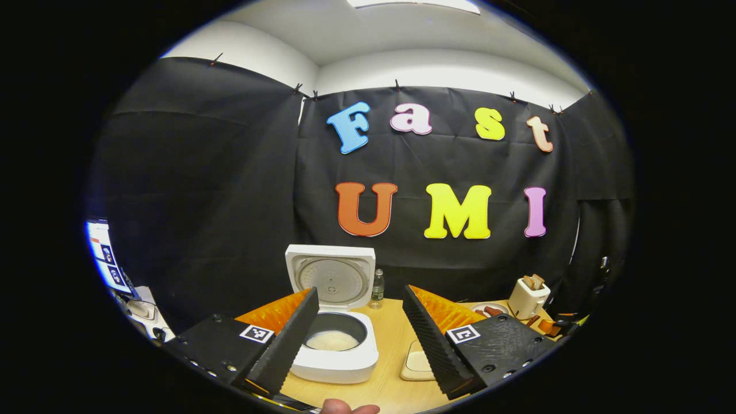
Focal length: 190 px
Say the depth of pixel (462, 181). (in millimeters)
765 mm
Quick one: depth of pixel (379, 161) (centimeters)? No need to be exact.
88 cm
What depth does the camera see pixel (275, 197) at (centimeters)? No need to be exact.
83 cm
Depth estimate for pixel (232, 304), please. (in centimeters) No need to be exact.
56 cm
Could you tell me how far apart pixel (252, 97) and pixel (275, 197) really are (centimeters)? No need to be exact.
63 cm
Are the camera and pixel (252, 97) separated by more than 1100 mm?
no
